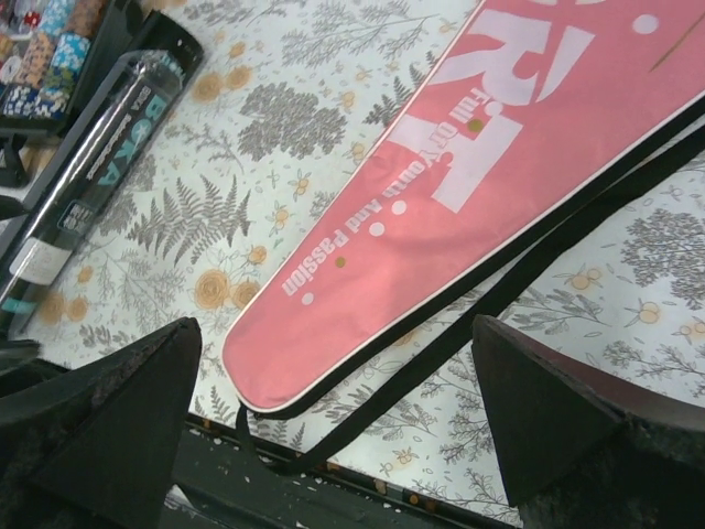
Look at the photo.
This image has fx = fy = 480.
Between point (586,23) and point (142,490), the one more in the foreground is point (142,490).
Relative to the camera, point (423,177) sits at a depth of 0.377 m.
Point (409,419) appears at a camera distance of 0.362 m.
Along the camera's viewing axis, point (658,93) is 0.339 m out.
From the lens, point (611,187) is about 0.355 m away.
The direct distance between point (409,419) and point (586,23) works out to 0.330 m.
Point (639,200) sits 0.351 m from the camera.
